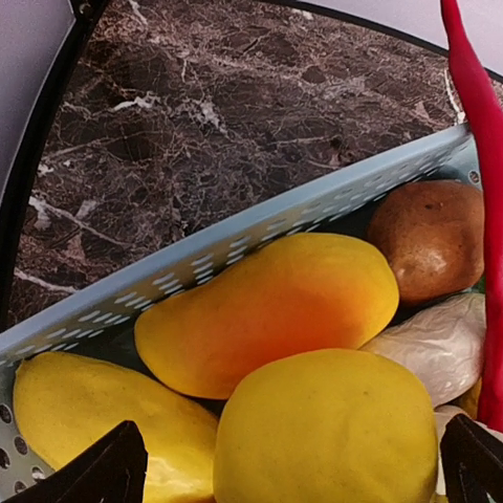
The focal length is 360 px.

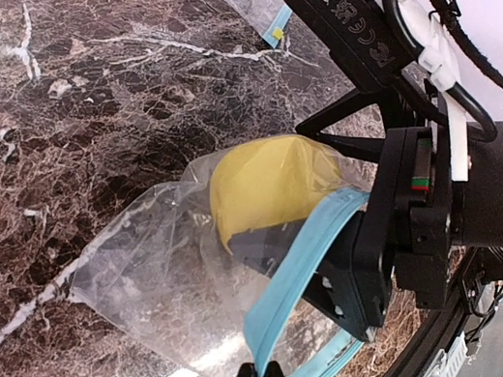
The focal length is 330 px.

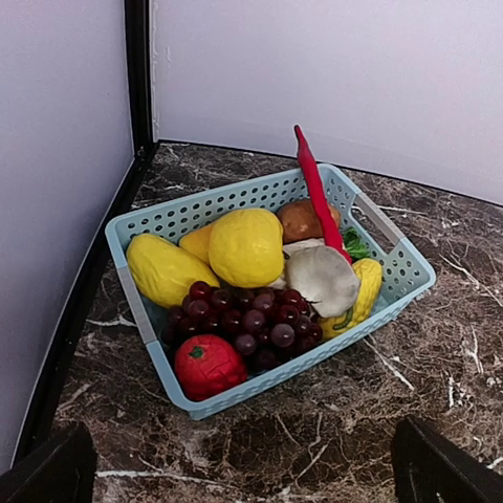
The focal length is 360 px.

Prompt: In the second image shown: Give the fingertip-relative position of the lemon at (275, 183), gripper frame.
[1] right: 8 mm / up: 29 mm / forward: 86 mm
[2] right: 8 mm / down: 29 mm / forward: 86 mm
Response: 1

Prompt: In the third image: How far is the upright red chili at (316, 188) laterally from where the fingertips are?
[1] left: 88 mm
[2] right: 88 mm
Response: 2

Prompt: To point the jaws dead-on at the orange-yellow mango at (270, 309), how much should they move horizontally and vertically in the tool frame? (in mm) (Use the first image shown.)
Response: Left: 9 mm / up: 12 mm.

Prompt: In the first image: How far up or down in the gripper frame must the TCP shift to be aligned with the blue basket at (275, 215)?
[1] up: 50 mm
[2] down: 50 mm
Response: 1

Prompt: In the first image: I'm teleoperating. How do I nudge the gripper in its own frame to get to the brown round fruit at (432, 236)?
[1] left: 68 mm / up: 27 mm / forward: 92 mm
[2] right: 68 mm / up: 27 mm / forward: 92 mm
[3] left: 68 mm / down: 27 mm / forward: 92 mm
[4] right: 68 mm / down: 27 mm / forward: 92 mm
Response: 2

